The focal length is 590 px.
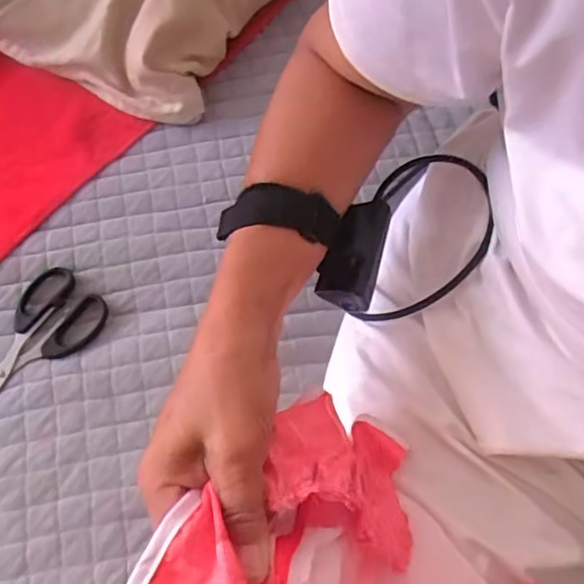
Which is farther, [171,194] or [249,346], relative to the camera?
[171,194]

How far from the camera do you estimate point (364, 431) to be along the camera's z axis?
0.36m

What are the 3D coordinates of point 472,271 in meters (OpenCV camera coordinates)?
(0.110, -0.014, 0.380)

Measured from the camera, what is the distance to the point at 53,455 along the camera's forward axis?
41.9 cm

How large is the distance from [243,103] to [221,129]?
0.126ft

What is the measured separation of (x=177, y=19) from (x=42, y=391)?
0.34 m

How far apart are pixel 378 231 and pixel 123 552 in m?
0.28

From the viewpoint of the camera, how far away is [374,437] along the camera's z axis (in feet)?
1.16

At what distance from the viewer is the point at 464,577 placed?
32.2 cm

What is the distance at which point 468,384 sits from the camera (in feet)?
1.20

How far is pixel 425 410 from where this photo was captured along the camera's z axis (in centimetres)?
36.2

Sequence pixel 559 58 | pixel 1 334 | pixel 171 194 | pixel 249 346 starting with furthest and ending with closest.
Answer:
pixel 171 194, pixel 1 334, pixel 249 346, pixel 559 58

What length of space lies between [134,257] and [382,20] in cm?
28.2

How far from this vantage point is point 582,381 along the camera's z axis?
1.139 ft

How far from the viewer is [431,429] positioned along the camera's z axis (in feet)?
1.18

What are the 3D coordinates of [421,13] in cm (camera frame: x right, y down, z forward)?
(5.7, -12.5, 26.7)

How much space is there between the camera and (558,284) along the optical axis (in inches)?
11.06

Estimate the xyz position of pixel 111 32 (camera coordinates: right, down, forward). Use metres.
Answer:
(-0.161, -0.231, 0.501)

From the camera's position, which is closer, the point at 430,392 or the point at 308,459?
the point at 308,459

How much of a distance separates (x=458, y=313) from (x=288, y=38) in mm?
369

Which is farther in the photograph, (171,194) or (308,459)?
(171,194)

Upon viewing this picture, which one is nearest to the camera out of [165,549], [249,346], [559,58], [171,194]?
[559,58]

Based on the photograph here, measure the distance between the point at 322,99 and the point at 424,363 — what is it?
0.567ft
